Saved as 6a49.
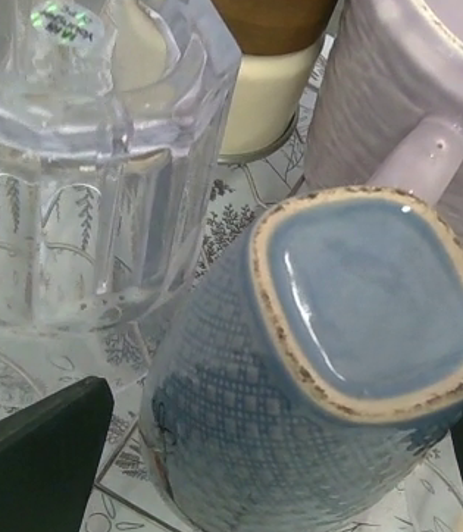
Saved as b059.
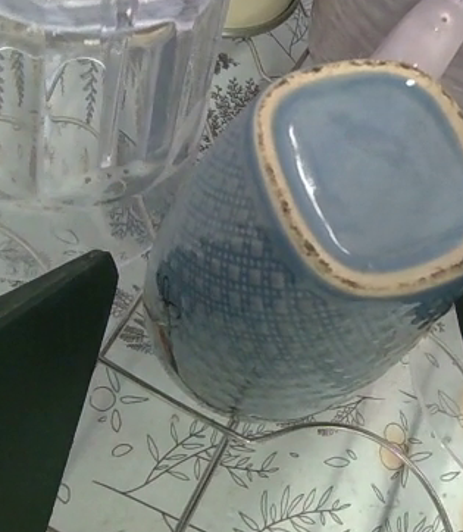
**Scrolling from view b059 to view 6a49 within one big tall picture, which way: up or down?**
up

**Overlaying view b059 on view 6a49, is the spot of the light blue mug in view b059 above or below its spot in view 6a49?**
above

